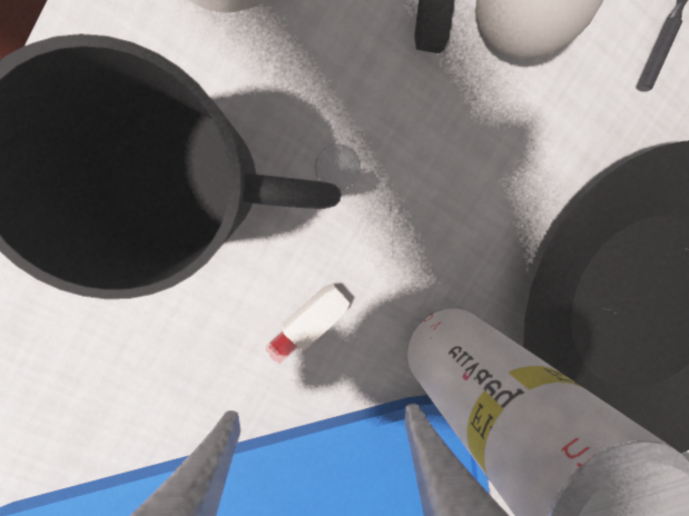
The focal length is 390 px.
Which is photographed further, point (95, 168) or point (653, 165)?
point (653, 165)

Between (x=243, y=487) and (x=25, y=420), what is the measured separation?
0.408 feet

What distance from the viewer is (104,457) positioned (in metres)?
0.221

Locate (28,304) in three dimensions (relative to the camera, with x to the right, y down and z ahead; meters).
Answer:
(-0.161, 0.024, 0.199)

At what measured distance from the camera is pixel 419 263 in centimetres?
23.1

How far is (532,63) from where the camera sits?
0.220m

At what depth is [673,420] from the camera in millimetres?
271

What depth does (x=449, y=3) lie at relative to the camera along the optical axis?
0.196 metres

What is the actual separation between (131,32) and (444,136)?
0.543 feet

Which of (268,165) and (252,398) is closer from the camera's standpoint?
(268,165)

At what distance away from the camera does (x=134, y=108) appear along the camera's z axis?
16.9 centimetres

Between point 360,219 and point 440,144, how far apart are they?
6.2 centimetres

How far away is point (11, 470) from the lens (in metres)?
0.213

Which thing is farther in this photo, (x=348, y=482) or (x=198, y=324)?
(x=348, y=482)

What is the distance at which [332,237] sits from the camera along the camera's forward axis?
0.719 ft

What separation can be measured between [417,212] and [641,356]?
0.192 metres

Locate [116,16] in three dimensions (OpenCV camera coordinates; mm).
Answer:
(-107, -113, 182)

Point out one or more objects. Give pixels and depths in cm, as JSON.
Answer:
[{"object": "plug", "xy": [308, 323], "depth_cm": 21.1}, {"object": "mug", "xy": [117, 168], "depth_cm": 19.1}, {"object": "ball", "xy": [534, 19], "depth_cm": 17.0}, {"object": "coin", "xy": [337, 166], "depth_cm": 21.0}, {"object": "USB stick", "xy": [434, 20], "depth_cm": 19.7}, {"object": "plate", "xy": [630, 294], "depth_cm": 25.6}]
